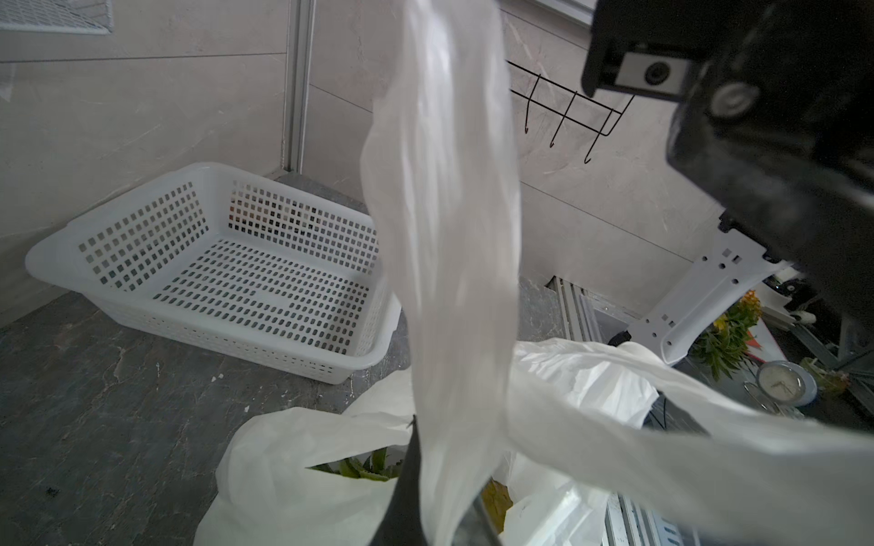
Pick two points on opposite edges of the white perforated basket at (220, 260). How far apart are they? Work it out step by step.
Actual span ≈ 25.2 cm
Edge pixels: (196, 345), (245, 172)
Apparent span = √((245 − 196)² + (345 − 172)²) = 180 px
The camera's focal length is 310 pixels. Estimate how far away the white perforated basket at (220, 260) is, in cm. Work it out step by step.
Depth = focal length × actual span ÷ apparent span = 310 × 25.2 ÷ 180 = 43.4 cm
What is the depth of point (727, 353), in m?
0.740
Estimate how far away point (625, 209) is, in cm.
68.2
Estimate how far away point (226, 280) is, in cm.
45.3
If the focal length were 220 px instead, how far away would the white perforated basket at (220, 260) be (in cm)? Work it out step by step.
Depth = focal length × actual span ÷ apparent span = 220 × 25.2 ÷ 180 = 30.8 cm
